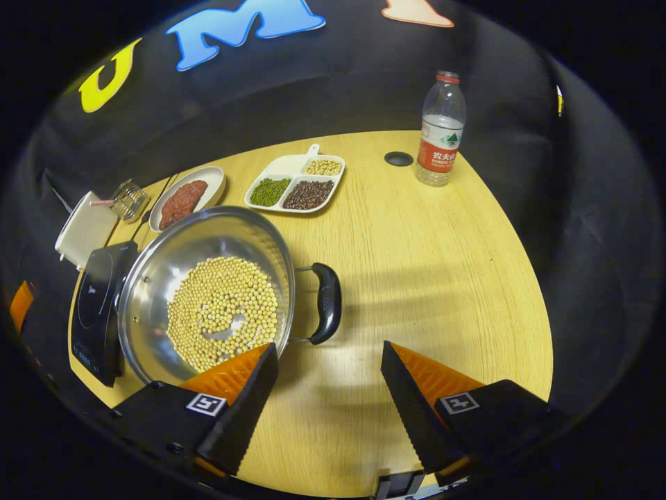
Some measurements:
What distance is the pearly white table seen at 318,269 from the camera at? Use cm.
No pearly white table in view
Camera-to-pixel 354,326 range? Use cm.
21.6
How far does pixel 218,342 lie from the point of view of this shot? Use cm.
22.7
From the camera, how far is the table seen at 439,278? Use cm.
23.0
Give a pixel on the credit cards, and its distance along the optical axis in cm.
No credit cards in view
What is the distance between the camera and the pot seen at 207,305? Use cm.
25.9
